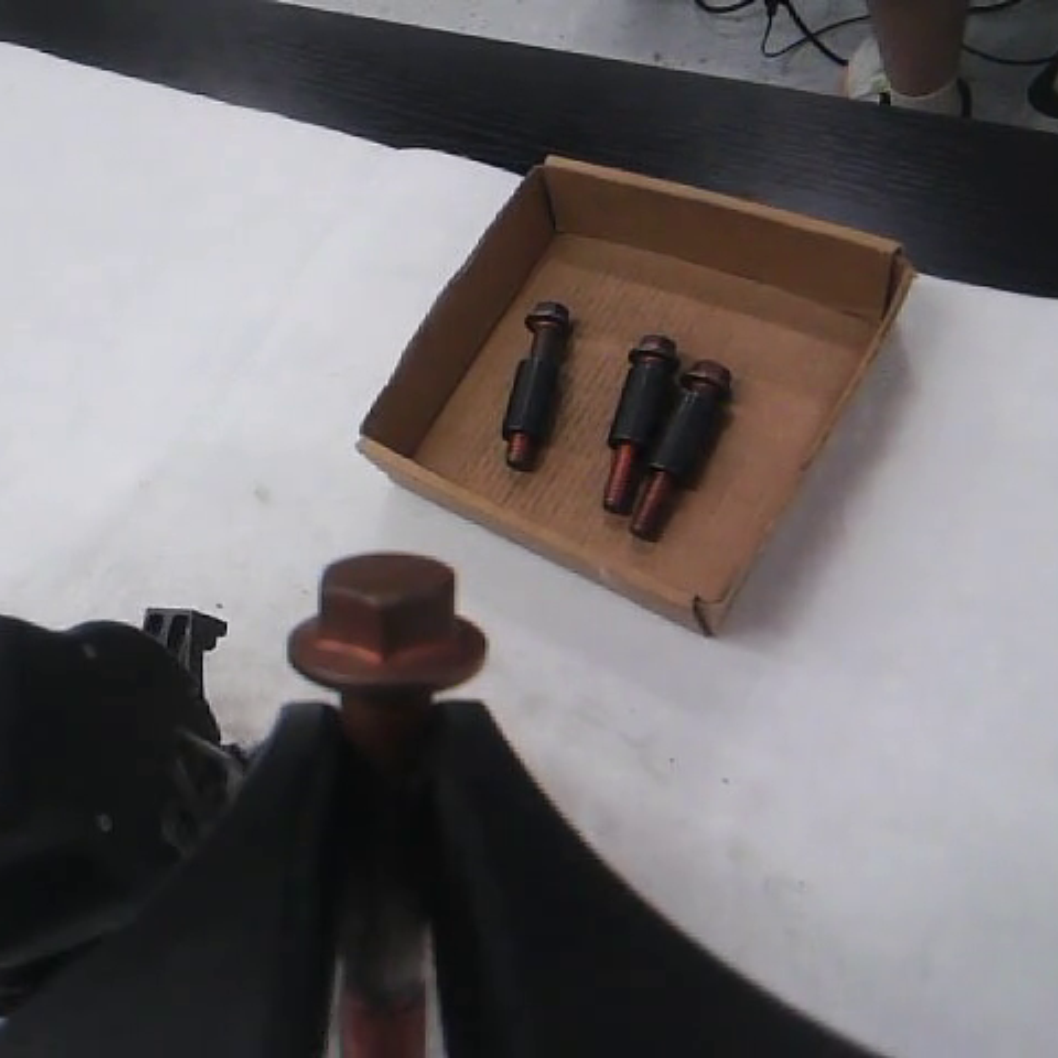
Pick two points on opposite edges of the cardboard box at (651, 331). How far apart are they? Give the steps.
Real size ≈ 15.7 cm
Opposite edges: (528, 548), (727, 200)
Size in the image = √((727 - 528)² + (548 - 200)²) = 401 px
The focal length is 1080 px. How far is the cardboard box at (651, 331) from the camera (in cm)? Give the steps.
Distance from the camera = focal length · real size / size in the image = 1080 · 15.7 / 401 = 42.3 cm
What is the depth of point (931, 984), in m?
0.325
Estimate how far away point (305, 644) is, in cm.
10.9
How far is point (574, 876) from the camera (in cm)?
8.2
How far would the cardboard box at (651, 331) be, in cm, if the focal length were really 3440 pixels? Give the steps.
Distance from the camera = focal length · real size / size in the image = 3440 · 15.7 / 401 = 134.7 cm
